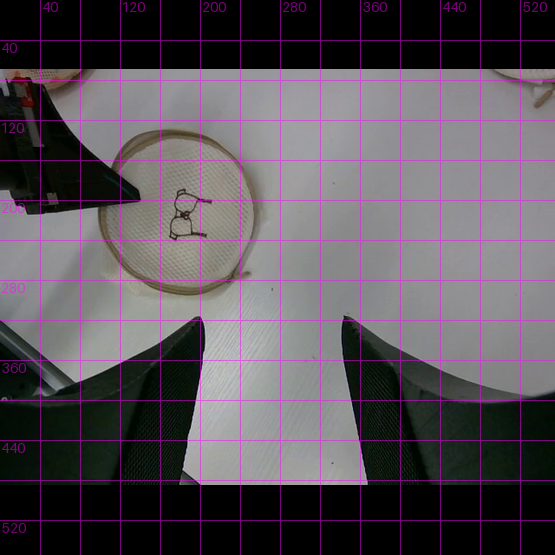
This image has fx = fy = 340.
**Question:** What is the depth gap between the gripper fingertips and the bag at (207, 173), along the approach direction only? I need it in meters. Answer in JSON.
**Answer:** {"estimate_m": 0.242}

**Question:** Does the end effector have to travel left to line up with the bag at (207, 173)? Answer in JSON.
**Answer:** {"estimate": true}

